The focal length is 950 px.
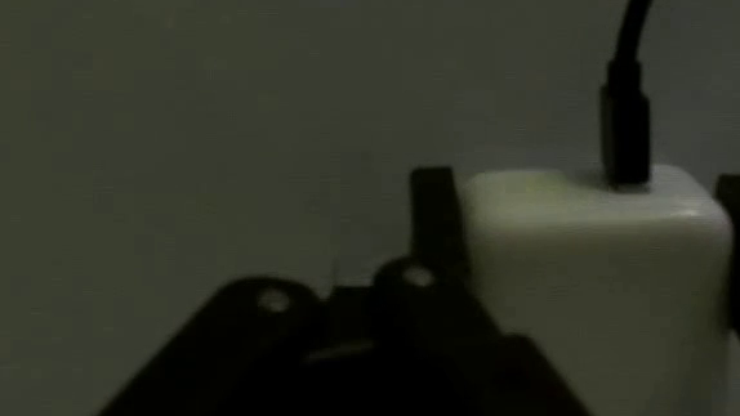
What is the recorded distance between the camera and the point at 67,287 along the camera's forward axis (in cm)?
19.5

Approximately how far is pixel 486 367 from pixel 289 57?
0.096 meters

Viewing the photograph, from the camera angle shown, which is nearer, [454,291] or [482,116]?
[454,291]

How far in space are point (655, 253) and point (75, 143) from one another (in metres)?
0.111

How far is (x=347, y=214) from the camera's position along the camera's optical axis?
0.611 feet

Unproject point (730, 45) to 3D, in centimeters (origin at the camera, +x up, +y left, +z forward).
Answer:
(3.0, -6.8, 17.2)

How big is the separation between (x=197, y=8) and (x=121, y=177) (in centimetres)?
3.7

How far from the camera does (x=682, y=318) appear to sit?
154 millimetres

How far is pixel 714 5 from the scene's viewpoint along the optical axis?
0.171 meters

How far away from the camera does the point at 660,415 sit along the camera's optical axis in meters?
0.160

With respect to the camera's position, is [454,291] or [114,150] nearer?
[454,291]

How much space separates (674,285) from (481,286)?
0.031 meters

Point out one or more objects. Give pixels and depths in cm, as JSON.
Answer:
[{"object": "black connector", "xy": [627, 135], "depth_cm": 15.9}]

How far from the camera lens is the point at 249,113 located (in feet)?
0.600

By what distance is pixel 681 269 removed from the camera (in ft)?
0.500

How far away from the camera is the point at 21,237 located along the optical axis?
193mm

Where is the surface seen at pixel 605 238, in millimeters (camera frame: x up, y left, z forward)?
(-5, -38, 151)

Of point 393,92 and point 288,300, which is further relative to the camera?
point 393,92
